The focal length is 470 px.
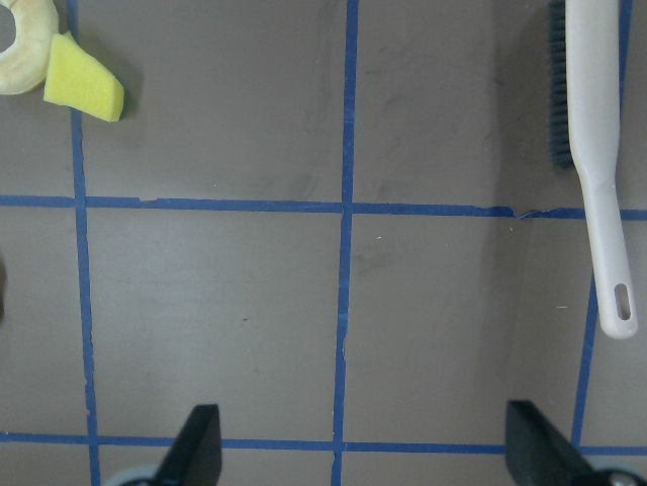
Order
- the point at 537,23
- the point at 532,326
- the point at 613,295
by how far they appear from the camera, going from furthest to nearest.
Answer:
the point at 532,326 > the point at 537,23 > the point at 613,295

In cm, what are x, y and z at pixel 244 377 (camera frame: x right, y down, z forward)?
(-8.3, 13.4, 45.8)

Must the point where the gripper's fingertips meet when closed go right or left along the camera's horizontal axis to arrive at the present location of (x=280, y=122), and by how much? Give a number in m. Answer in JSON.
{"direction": "left", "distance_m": 0.055}

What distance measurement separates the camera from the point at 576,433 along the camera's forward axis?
1.535ft

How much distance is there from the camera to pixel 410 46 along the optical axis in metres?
0.409

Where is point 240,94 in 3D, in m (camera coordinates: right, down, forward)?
(-0.079, -0.129, 0.416)

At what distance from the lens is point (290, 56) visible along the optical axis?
1.346 ft

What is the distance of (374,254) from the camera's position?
0.439m

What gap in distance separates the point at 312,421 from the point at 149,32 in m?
0.393

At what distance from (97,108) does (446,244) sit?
0.331 m

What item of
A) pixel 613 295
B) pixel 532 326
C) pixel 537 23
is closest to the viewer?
pixel 613 295

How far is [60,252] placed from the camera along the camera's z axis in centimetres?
43.9

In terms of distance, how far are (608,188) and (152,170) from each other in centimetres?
38.6

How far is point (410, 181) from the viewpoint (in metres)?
0.428

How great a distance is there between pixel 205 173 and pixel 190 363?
18.5 centimetres

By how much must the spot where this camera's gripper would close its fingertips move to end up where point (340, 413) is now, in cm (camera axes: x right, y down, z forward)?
(0.0, 11.2, 30.5)

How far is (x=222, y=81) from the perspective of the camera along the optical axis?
0.414 m

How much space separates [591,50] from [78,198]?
454mm

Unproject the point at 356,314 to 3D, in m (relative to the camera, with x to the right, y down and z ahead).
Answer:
(0.026, 0.071, 0.448)

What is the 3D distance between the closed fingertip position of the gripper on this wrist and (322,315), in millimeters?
289

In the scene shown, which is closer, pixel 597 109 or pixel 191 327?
pixel 597 109

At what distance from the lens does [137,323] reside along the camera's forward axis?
0.450 meters

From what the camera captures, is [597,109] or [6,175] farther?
[6,175]

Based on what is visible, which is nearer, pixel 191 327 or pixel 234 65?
pixel 234 65

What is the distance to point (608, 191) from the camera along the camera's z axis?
36.5cm

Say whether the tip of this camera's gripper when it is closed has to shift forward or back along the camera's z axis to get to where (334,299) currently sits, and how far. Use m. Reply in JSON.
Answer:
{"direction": "forward", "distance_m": 0.286}

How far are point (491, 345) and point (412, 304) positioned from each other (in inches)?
3.47
